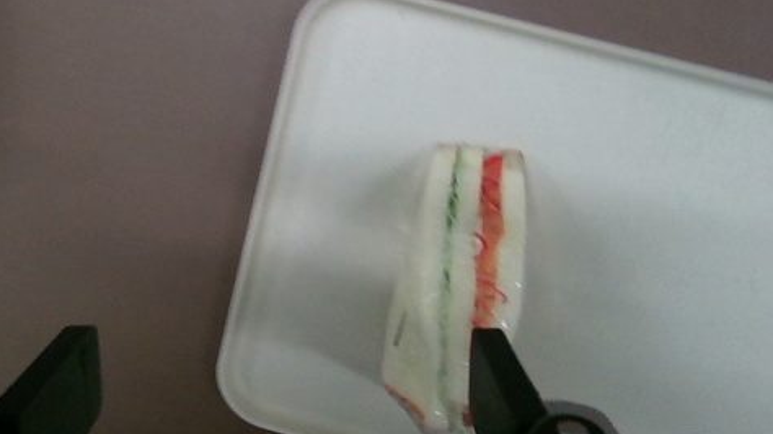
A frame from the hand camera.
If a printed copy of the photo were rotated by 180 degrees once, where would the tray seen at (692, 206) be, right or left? Left
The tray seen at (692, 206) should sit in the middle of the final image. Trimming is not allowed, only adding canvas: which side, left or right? Right
